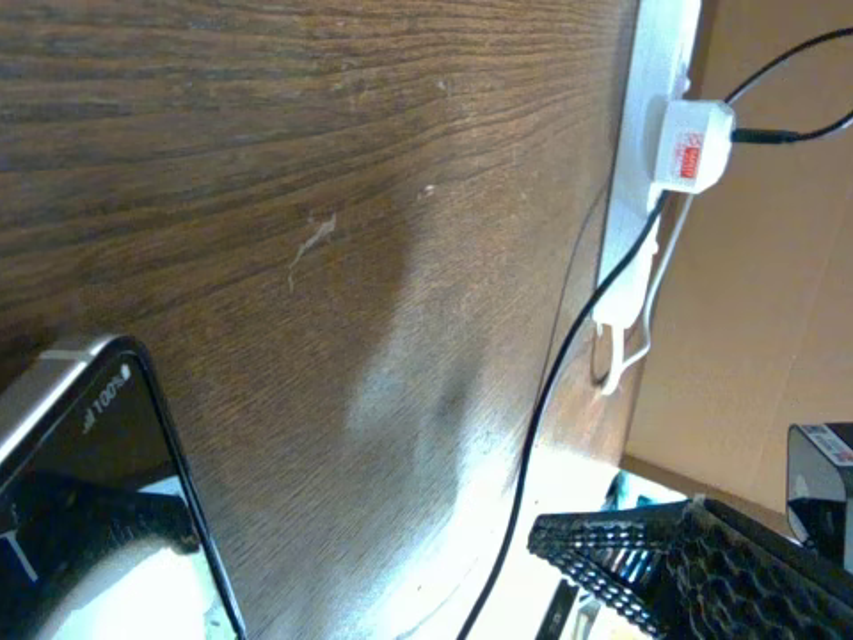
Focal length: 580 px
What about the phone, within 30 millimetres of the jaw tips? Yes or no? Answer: No.
